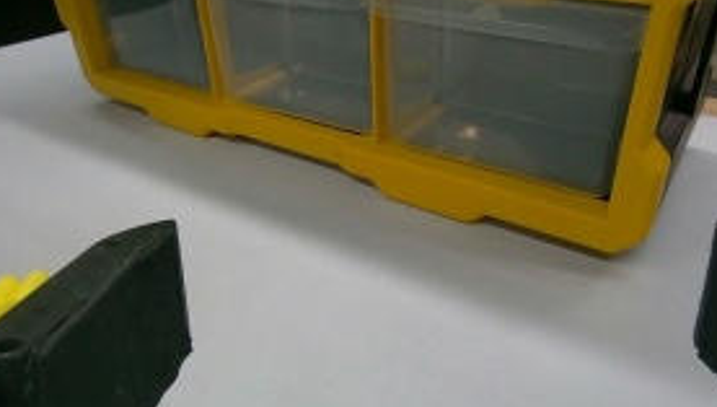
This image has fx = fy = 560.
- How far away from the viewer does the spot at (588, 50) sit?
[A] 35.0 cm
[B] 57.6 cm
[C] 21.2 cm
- [C]
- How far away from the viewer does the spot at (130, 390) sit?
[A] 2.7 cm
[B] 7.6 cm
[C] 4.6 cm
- [B]
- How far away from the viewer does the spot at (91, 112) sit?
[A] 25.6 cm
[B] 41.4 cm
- [B]
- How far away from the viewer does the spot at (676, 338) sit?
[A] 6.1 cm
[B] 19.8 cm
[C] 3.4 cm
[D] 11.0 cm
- [B]
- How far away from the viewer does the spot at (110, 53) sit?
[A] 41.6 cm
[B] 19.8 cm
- [A]
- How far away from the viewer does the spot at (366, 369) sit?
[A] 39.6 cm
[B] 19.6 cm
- [B]
